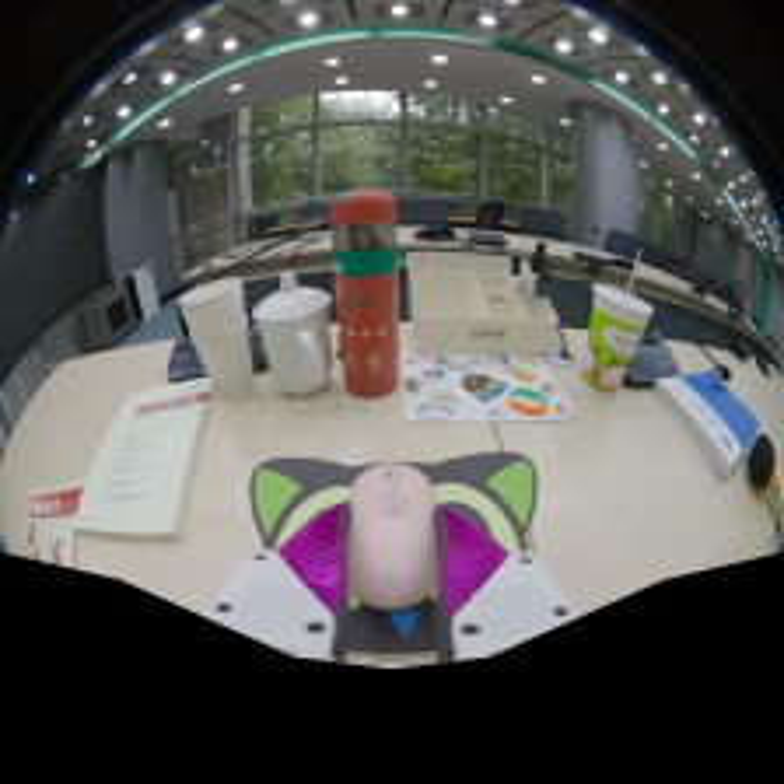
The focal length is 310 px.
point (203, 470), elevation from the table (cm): 0.0
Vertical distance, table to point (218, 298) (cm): 13.5
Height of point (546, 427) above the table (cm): 0.0
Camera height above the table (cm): 21.2
